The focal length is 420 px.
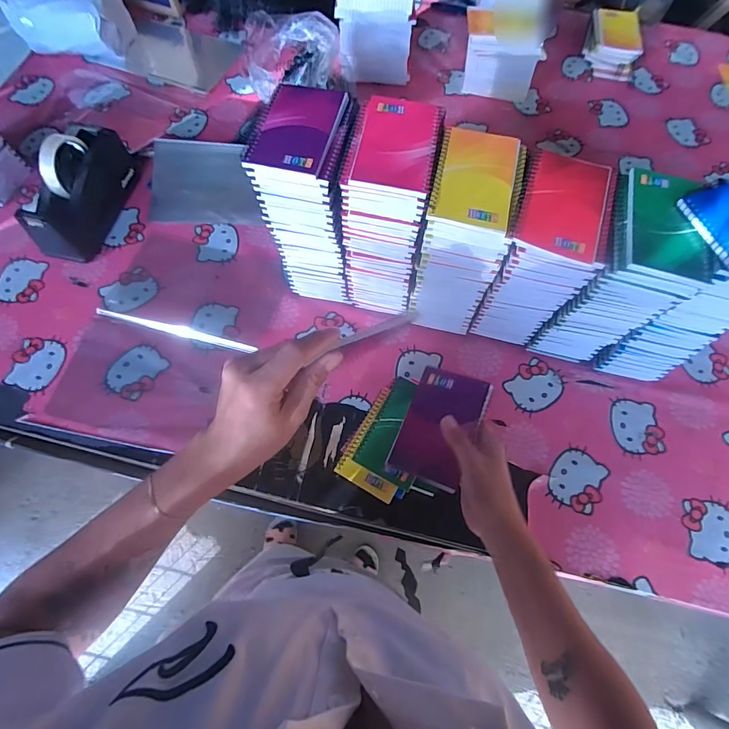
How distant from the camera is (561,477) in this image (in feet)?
1.863

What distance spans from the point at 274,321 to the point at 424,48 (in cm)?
74.2

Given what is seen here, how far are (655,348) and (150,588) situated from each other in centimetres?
141.7

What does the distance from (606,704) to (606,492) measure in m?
0.268

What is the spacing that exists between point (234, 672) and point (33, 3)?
1189mm

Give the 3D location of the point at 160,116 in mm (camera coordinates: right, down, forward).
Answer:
(-425, -518, 888)

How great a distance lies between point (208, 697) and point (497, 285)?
458mm

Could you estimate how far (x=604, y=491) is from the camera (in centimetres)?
56.7

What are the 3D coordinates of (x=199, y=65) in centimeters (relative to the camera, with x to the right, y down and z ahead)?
(-41.1, -75.0, 106.2)

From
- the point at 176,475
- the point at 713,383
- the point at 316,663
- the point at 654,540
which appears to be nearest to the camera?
the point at 316,663

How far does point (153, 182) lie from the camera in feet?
2.477

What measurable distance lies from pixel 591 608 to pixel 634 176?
1374 mm

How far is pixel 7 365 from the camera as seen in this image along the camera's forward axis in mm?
625

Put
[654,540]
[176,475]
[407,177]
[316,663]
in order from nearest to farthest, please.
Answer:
[316,663] < [176,475] < [407,177] < [654,540]

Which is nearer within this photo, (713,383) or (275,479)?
(275,479)

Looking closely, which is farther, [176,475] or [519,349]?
[519,349]

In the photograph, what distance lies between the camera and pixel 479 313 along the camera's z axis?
586 millimetres

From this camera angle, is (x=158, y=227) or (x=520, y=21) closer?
(x=158, y=227)

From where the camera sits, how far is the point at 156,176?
0.759m

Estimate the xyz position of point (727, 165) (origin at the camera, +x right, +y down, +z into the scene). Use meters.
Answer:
(0.713, -0.390, 0.797)

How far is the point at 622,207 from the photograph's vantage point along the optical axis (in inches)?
17.25

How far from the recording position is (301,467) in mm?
571

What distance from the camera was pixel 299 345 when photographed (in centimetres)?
31.8
